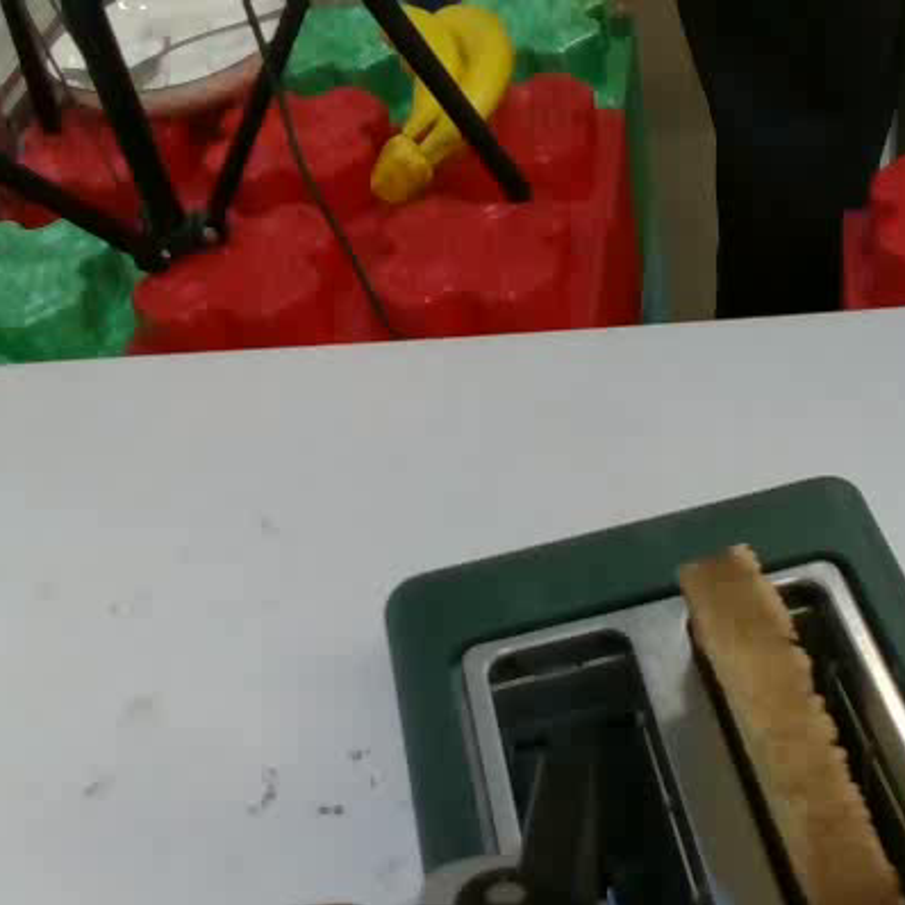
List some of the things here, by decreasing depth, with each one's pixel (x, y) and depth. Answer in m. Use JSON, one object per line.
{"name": "green toy block", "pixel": [337, 46], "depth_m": 1.030}
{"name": "yellow banana", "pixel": [433, 37], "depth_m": 0.989}
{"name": "white plate", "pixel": [183, 55], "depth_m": 0.976}
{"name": "red toy block", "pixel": [339, 133], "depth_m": 0.949}
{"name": "red toy block", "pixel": [85, 158], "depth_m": 0.943}
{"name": "yellow banana", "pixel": [405, 167], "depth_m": 0.908}
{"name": "red toy block", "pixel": [280, 276], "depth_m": 0.849}

